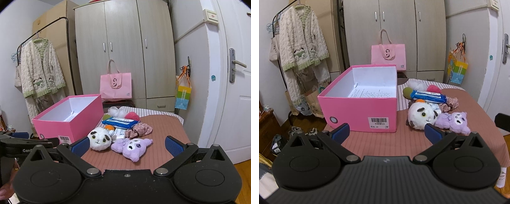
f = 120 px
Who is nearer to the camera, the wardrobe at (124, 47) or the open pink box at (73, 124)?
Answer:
The open pink box.
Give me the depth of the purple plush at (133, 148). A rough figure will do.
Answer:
31 centimetres.
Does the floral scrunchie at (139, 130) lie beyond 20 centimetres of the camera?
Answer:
Yes.
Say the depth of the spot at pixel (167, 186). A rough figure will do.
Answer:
5 centimetres.
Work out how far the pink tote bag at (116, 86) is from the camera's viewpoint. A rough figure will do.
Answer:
111 centimetres.
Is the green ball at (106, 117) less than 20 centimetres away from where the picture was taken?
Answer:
No.
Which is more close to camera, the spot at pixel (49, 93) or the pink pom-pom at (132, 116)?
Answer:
The pink pom-pom at (132, 116).
